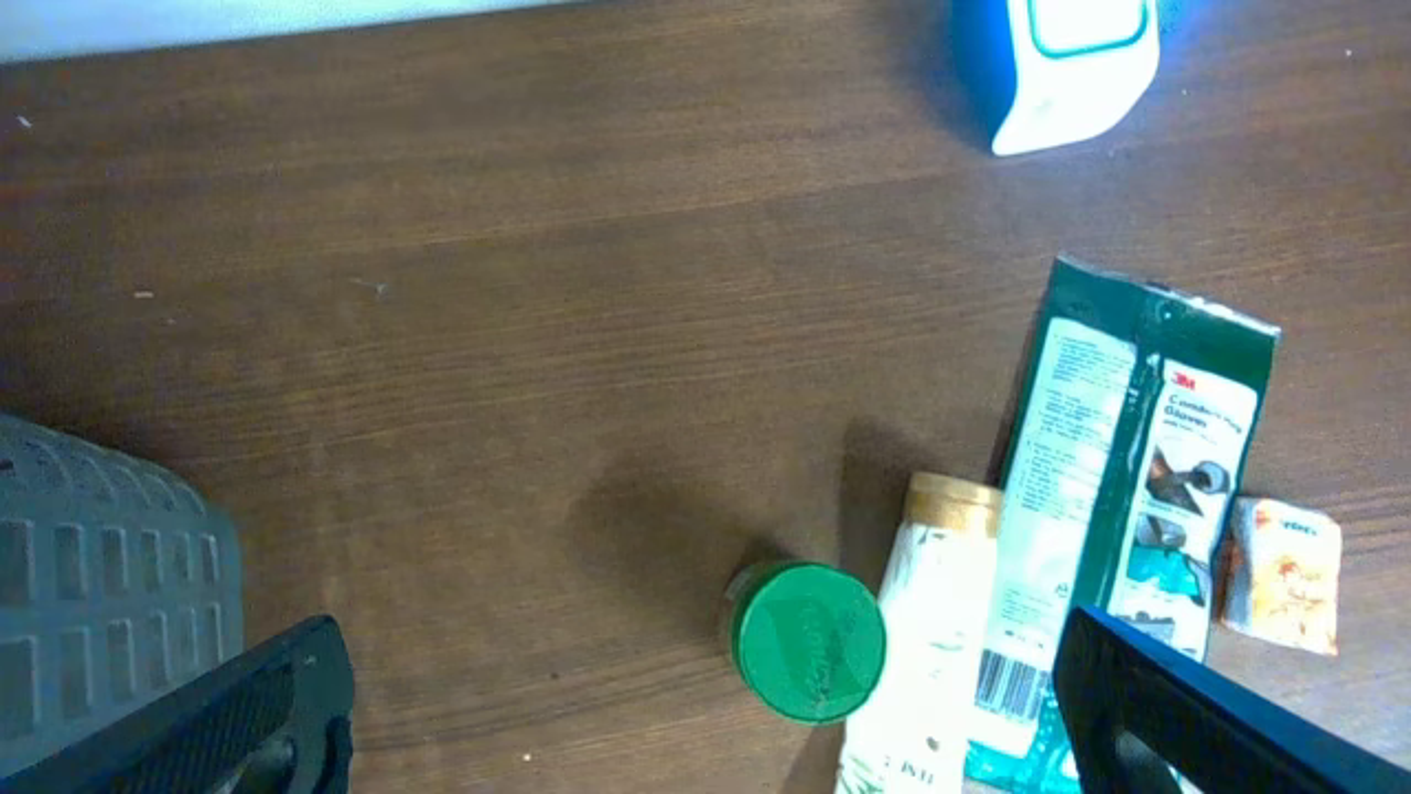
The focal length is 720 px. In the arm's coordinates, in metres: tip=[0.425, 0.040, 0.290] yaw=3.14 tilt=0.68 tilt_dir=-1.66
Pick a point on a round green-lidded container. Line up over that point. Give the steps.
Round green-lidded container: pixel (805, 629)
Where the gripper would land: (665, 580)
Error right in the picture ≈ 0.060 m
Error up in the picture ≈ -0.018 m
Picture right, in the arm's axes = (cos(yaw), sin(yaw)) = (cos(3.14), sin(3.14)) = (-1.000, 0.002)
Picture up, in the arm's axes = (-sin(yaw), cos(yaw)) = (-0.002, -1.000)
Move = error right × picture right + error up × picture up = 0.060 × (-1.000, 0.002) + (-0.018) × (-0.002, -1.000) = (-0.060, 0.018) m
New position = tip + move = (0.425, 0.040) + (-0.060, 0.018) = (0.365, 0.058) m
Length of the move = √((-0.060)² + 0.018²) = 0.063 m
Lined up before moving (within 0.02 m)? 0.063 ≥ 0.02, so no
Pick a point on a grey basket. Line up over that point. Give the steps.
Grey basket: pixel (120, 552)
Where the gripper would land: (665, 580)
Error right in the picture ≈ -0.201 m
Error up in the picture ≈ 0.012 m
Picture right, in the arm's axes = (cos(yaw), sin(yaw)) = (cos(3.14), sin(3.14)) = (-1.000, 0.002)
Picture up, in the arm's axes = (-sin(yaw), cos(yaw)) = (-0.002, -1.000)
Move = error right × picture right + error up × picture up = -0.201 × (-1.000, 0.002) + 0.012 × (-0.002, -1.000) = (0.201, -0.012) m
New position = tip + move = (0.425, 0.040) + (0.201, -0.012) = (0.626, 0.028) m
Length of the move = √(0.201² + (-0.012)²) = 0.201 m
Lined up before moving (within 0.02 m)? 0.201 ≥ 0.02, so no
